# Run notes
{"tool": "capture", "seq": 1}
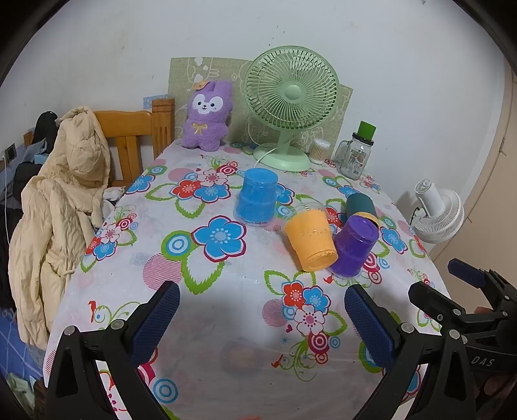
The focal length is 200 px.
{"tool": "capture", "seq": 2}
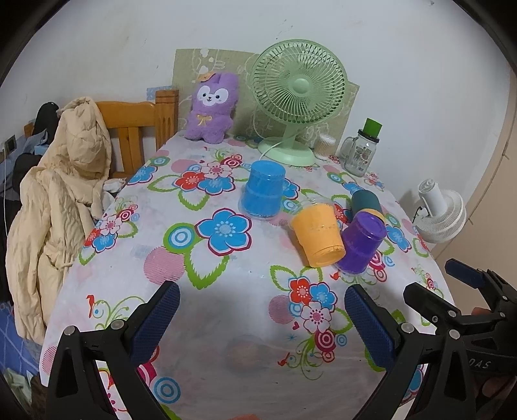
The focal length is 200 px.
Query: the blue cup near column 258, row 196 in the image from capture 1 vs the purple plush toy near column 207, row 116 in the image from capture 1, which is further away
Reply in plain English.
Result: Of the blue cup near column 258, row 196 in the image from capture 1 and the purple plush toy near column 207, row 116 in the image from capture 1, the one farther from the camera is the purple plush toy.
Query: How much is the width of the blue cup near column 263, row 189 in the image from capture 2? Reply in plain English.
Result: Edge to edge, the blue cup near column 263, row 189 in the image from capture 2 spans 0.060 meters.
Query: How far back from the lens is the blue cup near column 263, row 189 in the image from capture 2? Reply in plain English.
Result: Relative to the camera, the blue cup near column 263, row 189 in the image from capture 2 sits at a depth of 0.296 meters.
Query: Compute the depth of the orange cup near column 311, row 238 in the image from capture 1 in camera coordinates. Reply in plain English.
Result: In camera coordinates, the orange cup near column 311, row 238 in the image from capture 1 has a depth of 0.262 meters.
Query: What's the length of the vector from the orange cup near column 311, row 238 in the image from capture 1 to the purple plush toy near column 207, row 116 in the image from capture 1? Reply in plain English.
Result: From the orange cup near column 311, row 238 in the image from capture 1 to the purple plush toy near column 207, row 116 in the image from capture 1 it is 0.447 meters.
